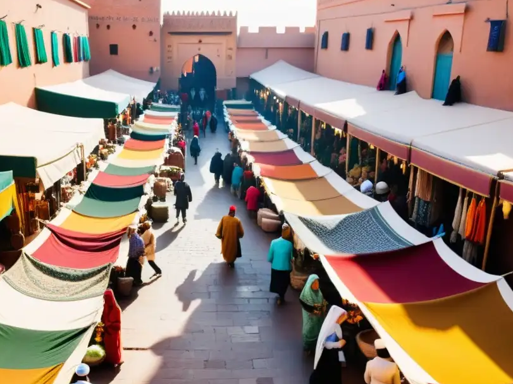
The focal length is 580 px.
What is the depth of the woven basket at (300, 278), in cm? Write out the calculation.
Opposite edges: (305, 271), (296, 290)
Physical size ≈ 33.8 cm
Apparent size = √((305 - 296)² + (290 - 271)²) = 21 px
Depth = focal length · physical size / apparent size = 580 · 33.8 / 21 = 933.5 cm
